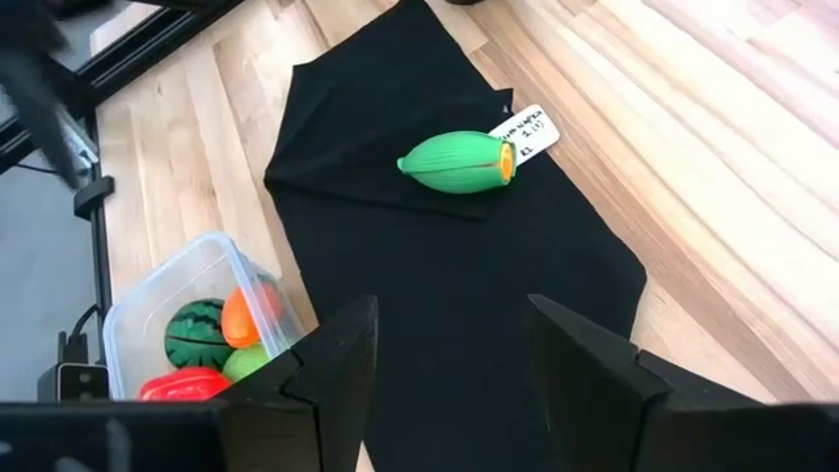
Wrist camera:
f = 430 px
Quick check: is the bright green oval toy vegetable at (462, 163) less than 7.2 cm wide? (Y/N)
Y
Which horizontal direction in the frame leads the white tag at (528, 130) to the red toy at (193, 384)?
left
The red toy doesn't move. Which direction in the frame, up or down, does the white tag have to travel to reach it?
down
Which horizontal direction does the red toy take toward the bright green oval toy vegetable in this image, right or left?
right
